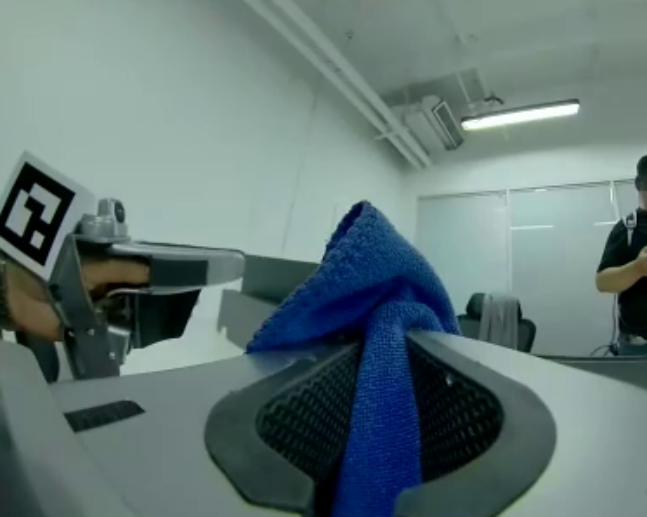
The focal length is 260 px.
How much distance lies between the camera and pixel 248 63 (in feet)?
5.39

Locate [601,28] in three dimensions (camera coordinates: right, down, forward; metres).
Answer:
(2.355, -1.941, 0.883)

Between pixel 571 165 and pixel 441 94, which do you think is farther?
pixel 441 94

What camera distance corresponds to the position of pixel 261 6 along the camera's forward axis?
4.351ft

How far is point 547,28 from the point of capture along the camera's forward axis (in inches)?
48.60

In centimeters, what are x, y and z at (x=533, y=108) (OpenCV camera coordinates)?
(182.1, -128.4, 157.2)

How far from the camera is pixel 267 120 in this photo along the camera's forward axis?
72.55 inches

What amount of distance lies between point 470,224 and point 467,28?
2.15 m

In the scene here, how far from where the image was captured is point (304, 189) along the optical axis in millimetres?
2166

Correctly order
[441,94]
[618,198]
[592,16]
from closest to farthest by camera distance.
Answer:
[592,16], [618,198], [441,94]

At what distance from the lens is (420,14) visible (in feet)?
5.33

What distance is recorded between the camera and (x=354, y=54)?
89.59 inches

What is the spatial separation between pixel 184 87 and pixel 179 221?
82.8 cm

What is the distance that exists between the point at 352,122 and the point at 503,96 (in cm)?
199.8

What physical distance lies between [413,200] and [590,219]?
2.14 meters

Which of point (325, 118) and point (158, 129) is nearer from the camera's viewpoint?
point (158, 129)

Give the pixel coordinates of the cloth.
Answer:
(366, 335)

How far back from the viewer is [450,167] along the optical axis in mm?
2922
